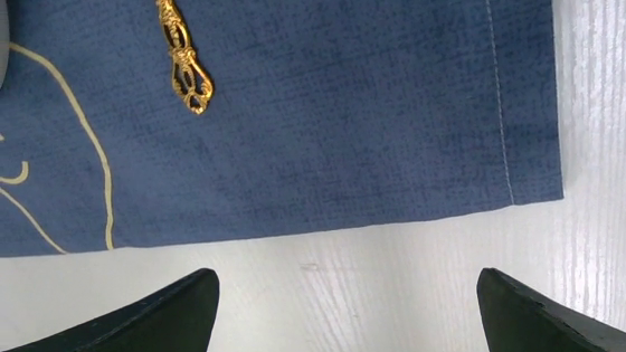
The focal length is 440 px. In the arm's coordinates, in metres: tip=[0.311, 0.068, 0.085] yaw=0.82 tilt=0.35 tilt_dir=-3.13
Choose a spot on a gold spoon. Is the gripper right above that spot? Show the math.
Gold spoon: pixel (192, 84)
Going straight down, the gripper lands at: (384, 178)
Gap right in the image: about -0.091 m
Gap up in the image: about 0.036 m
Image right, in the arm's axes = (cos(yaw), sin(yaw)) = (cos(0.82), sin(0.82)) = (0.682, 0.731)
Image up, in the arm's axes = (-sin(yaw), cos(yaw)) = (-0.731, 0.682)
Move = gap right * image right + gap up * image up = -0.091 * (0.682, 0.731) + 0.036 * (-0.731, 0.682) = (-0.088, -0.042) m
New position = tip + move = (0.311, 0.068) + (-0.088, -0.042) = (0.223, 0.026) m
Length of the move = sqrt((-0.088)^2 + (-0.042)^2) = 0.098 m
Lined up (within 0.02 m)? 0.098 >= 0.02, so no
